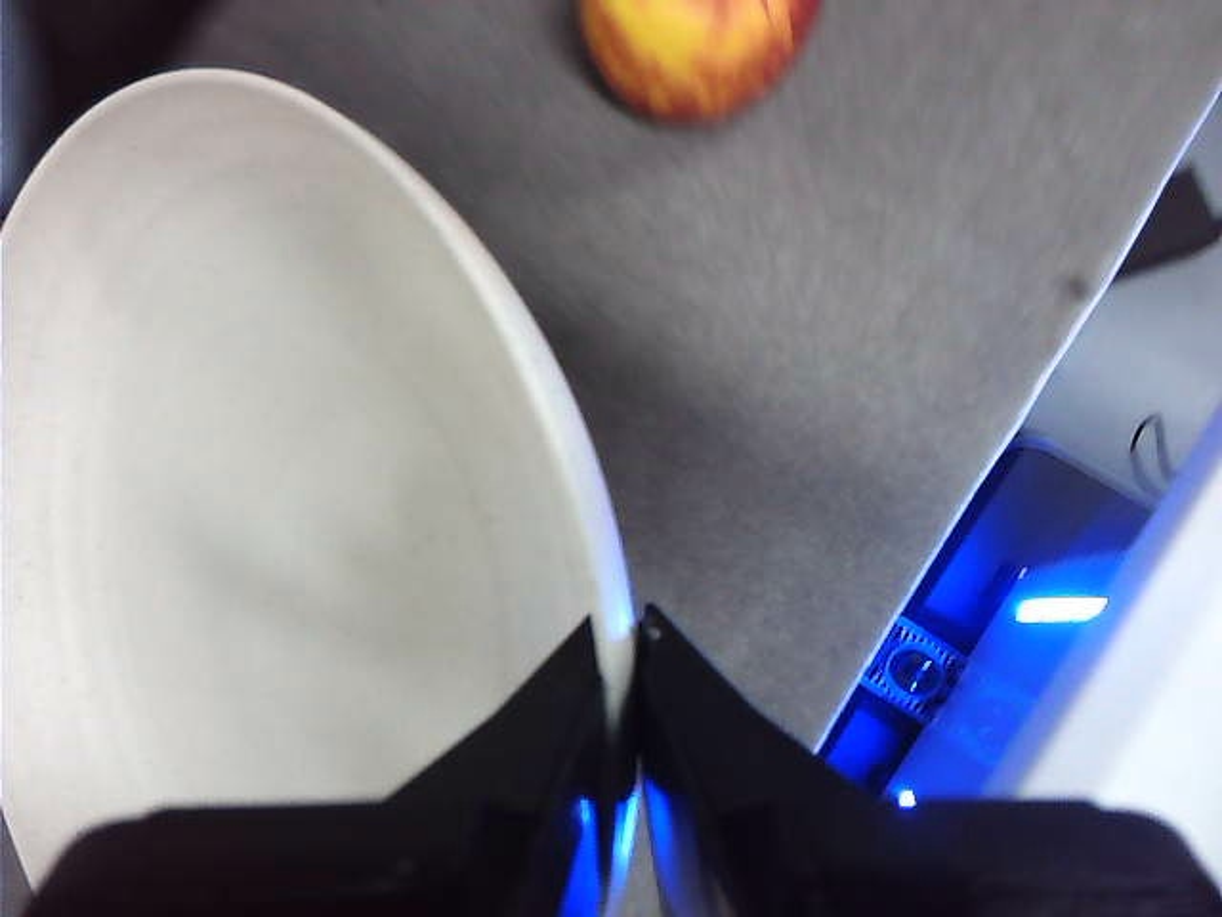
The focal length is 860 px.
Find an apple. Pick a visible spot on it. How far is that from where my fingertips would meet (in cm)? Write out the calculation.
Where the fingertips would meet: pixel (624, 635), depth ≈ 13.3 cm
Apple: pixel (680, 58), depth ≈ 23.9 cm
Ahead = object depth - fingertip depth = 23.9 - 13.3 = 10.6 cm
Right of the fingertips ≈ 1.5 cm
Down from the fingertips ≈ -13.7 cm
Total distance = √(ahead² + right² + down²) = √(10.6² + 1.5² + (-13.7)²) = 17.4 cm
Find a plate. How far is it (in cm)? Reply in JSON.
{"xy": [308, 507], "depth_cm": 18.4}
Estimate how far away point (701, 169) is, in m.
0.284
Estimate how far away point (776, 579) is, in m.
0.269
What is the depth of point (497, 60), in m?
0.307
